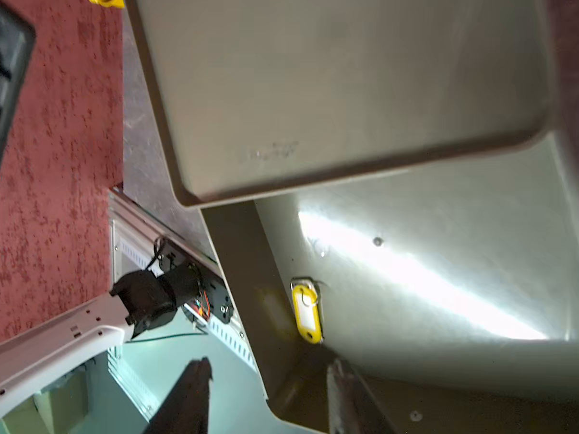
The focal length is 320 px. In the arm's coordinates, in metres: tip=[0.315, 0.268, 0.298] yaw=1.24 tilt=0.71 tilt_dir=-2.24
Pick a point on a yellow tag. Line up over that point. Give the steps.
Yellow tag: at (306, 299)
Going straight down, the gripper lands at: (407, 239)
Offset right in the image ≈ -0.070 m
Offset up in the image ≈ -0.065 m
Image right, in the arm's axes = (cos(yaw), sin(yaw)) = (cos(1.24), sin(1.24)) = (0.325, 0.946)
Image up, in the arm's axes = (-sin(yaw), cos(yaw)) = (-0.946, 0.325)
Move = offset right · image right + offset up · image up = -0.070 · (0.325, 0.946) + (-0.065) · (-0.946, 0.325) = (0.039, -0.087) m
Target = tip + move = (0.315, 0.268) + (0.039, -0.087) = (0.354, 0.181) m
Length of the move = √(0.039² + (-0.087)²) = 0.095 m
Lined up already (within 0.02 m)? 0.095 ≥ 0.02, so no
